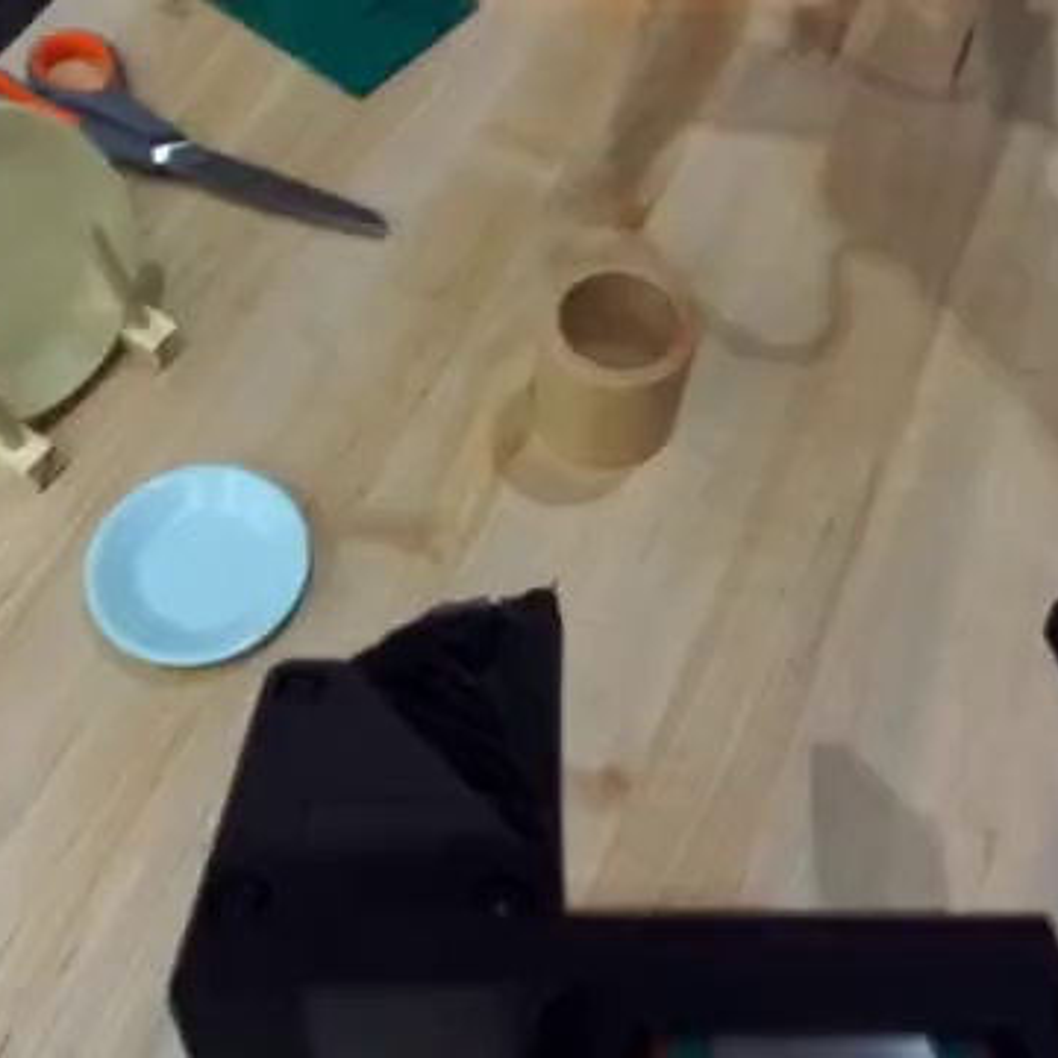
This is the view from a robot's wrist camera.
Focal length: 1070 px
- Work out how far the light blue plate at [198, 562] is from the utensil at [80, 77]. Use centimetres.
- about 26 cm
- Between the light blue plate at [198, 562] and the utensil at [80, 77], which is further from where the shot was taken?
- the utensil
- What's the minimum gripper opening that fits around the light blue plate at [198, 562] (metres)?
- about 0.08 m
